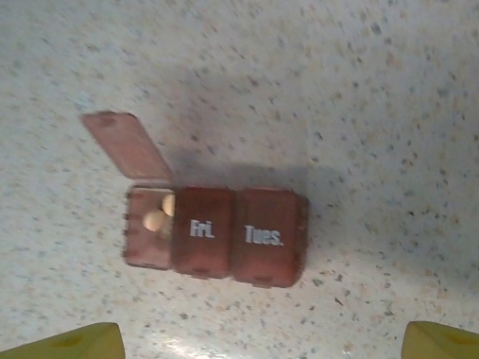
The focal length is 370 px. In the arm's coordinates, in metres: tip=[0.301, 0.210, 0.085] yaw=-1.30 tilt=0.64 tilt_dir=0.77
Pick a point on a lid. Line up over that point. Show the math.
Lid: at (125, 145)
Going straight down, the gripper lands at: (318, 296)
Error right in the picture ≈ -0.071 m
Error up in the picture ≈ 0.064 m
Picture right, in the arm's axes = (cos(yaw), sin(yaw)) = (cos(-1.30), sin(-1.30)) = (0.267, -0.964)
Picture up, in the arm's axes = (-sin(yaw), cos(yaw)) = (0.964, 0.267)
Move = error right × picture right + error up × picture up = -0.071 × (0.267, -0.964) + 0.064 × (0.964, 0.267) = (0.043, 0.086) m
Goal = tip + move = (0.301, 0.210) + (0.043, 0.086) = (0.344, 0.296) m
Length of the move = √(0.043² + 0.086²) = 0.096 m
Already lined up (within 0.02 m)? 0.096 ≥ 0.02, so no
